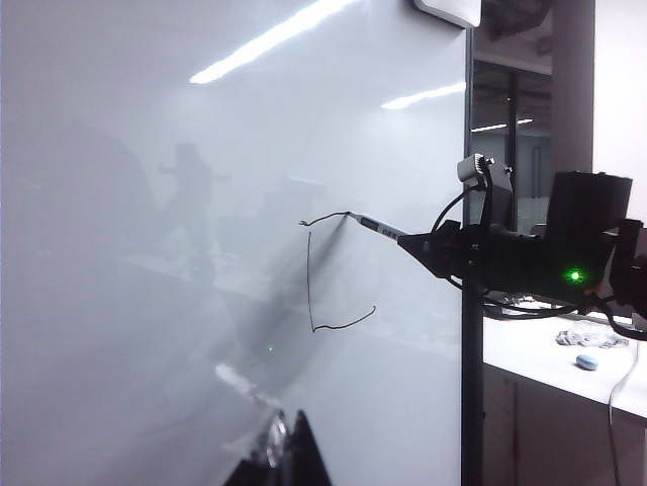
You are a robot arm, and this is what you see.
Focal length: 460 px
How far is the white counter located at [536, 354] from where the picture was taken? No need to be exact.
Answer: The estimated depth of the white counter located at [536, 354] from the camera is 1.3 meters.
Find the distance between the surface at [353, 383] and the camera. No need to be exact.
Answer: Measured from the camera, the surface at [353, 383] is 0.6 meters away.
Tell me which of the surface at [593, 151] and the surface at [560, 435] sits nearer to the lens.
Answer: In the depth comparison of the surface at [593, 151] and the surface at [560, 435], the closer one is the surface at [560, 435].
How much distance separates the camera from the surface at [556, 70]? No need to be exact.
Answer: The surface at [556, 70] has a depth from the camera of 3.2 meters.
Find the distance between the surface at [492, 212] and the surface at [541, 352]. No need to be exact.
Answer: The surface at [541, 352] lies at a distance from the surface at [492, 212] of about 1.1 meters.
